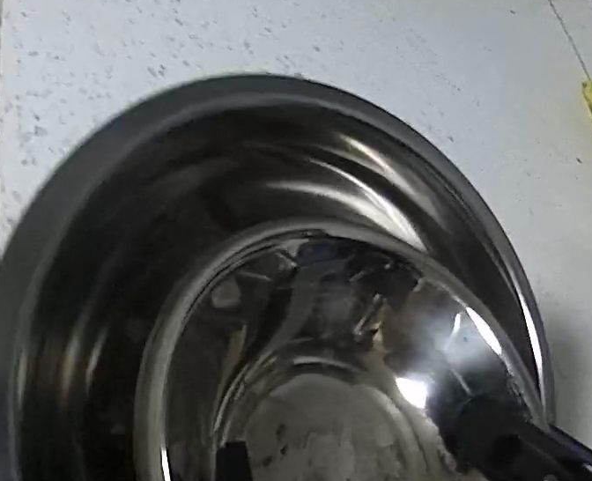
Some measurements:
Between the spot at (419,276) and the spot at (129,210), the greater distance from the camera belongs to the spot at (419,276).
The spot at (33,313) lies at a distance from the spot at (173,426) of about 3.6cm.
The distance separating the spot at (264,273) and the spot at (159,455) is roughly 5.4cm.
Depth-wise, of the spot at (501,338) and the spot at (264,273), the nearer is the spot at (264,273).
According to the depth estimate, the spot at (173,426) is 10.2cm from the camera.
